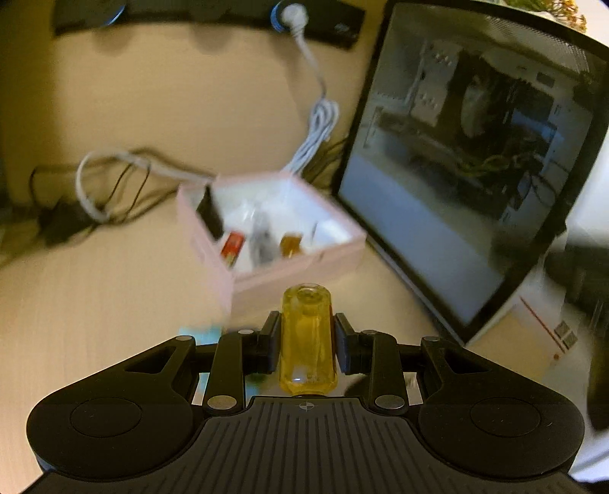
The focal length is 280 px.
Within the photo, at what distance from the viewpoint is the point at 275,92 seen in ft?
1.43

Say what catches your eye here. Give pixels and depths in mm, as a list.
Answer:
- small yellow bottle (306, 341): 127 mm
- pink box (304, 262): 331 mm
- computer case (475, 159): 296 mm

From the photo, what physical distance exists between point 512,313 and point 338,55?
571mm

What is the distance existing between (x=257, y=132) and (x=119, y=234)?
28.8cm

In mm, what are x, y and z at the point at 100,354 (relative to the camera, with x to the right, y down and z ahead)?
(-218, 112, 227)

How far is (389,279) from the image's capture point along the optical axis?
43.7 cm

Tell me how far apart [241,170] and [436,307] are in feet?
1.31

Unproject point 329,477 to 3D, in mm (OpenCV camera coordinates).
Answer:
(4, 42, 39)

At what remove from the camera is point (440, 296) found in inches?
14.26

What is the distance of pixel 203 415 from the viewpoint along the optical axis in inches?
2.21

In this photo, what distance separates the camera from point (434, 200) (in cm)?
35.9

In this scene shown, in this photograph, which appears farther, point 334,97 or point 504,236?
point 334,97

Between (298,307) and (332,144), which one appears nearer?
(298,307)

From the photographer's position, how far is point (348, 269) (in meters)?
0.41

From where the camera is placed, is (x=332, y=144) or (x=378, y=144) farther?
(x=332, y=144)

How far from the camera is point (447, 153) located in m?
0.33

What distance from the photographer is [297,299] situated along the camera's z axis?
147 millimetres

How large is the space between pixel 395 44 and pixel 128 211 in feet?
1.64
